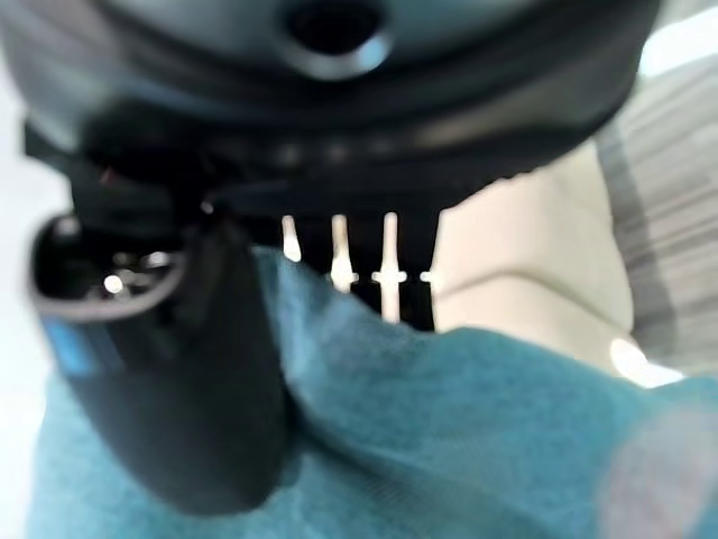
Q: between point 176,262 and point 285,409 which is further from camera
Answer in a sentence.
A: Seen from the camera, of point 176,262 and point 285,409 the further one is point 285,409.
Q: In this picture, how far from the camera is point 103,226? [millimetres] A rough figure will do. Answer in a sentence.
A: The estimated depth of point 103,226 from the camera is 66 millimeters.
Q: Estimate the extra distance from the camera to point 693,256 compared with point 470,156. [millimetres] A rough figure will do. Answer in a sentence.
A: Point 693,256 sits deeper in the scene than point 470,156, by 554 millimeters.
